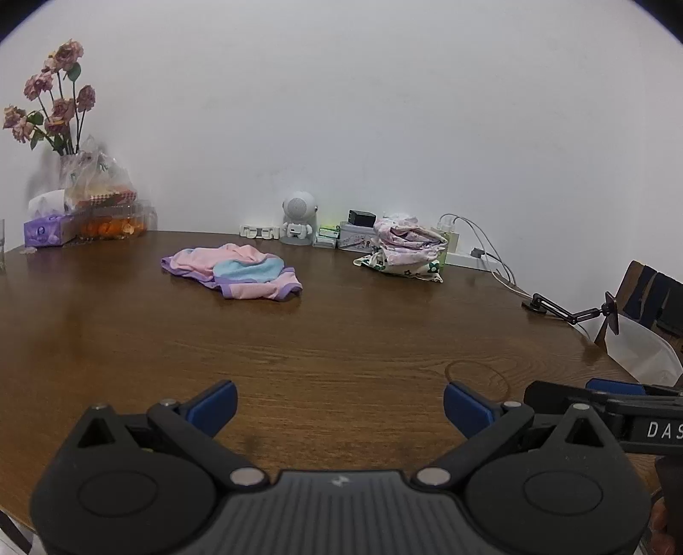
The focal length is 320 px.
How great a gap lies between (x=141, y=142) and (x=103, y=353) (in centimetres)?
76.9

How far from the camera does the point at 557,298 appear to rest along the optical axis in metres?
0.928

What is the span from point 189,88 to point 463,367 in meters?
0.956

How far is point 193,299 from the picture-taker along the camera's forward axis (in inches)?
17.05

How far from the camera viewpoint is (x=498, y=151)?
0.753 metres

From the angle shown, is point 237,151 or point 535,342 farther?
point 237,151

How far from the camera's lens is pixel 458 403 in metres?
0.122

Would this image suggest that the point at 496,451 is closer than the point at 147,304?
Yes

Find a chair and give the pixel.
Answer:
(649, 295)

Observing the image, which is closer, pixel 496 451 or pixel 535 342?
pixel 496 451

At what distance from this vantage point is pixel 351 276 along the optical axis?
2.022 feet

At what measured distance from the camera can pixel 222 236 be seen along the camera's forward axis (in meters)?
0.789

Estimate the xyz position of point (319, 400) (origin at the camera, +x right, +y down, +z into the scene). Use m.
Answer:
(-0.020, 0.093, 0.286)

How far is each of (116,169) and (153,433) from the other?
1.008 m

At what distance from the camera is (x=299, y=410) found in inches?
10.68

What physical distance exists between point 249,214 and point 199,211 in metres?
0.151

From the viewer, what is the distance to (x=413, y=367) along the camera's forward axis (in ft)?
1.172

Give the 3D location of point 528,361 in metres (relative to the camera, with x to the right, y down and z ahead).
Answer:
(0.274, 0.088, 0.394)
